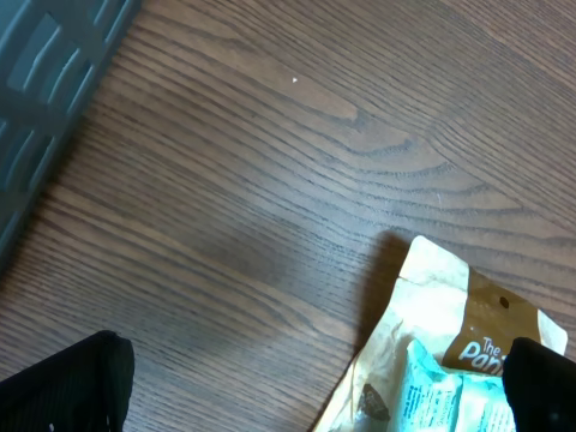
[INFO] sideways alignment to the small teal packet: 8 cm to the right
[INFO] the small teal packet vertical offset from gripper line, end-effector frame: 11 cm down
